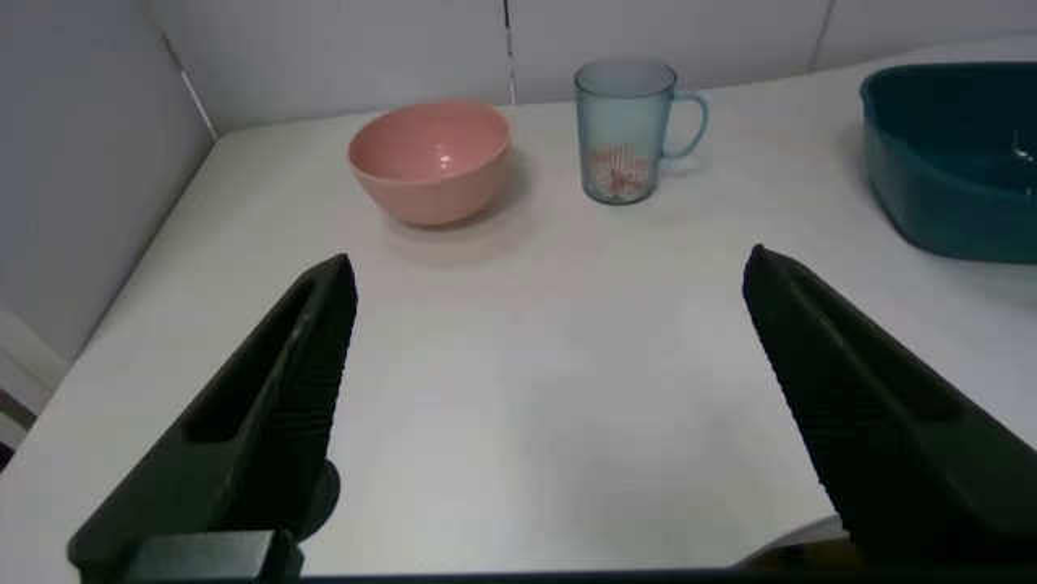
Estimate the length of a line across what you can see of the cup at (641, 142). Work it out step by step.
True span ≈ 13.0 cm
Edge pixels: (641, 59), (641, 200)
Span in the image = 200 - 59 = 141 px
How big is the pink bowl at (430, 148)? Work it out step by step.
True span ≈ 14.2 cm
Edge pixels: (350, 163), (507, 163)
Span in the image = 507 - 350 = 157 px
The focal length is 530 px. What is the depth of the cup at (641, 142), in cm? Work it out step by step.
Depth = focal length · true span / span in the image = 530 · 13.0 / 141 = 48.9 cm
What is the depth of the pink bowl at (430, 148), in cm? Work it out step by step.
Depth = focal length · true span / span in the image = 530 · 14.2 / 157 = 47.9 cm
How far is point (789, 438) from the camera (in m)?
0.34
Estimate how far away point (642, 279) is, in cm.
44.1
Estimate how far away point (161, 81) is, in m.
0.59
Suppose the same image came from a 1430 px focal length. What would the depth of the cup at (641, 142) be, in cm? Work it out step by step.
Depth = focal length · true span / span in the image = 1430 · 13.0 / 141 = 131.8 cm
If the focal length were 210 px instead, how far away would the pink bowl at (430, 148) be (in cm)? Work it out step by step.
Depth = focal length · true span / span in the image = 210 · 14.2 / 157 = 19.0 cm
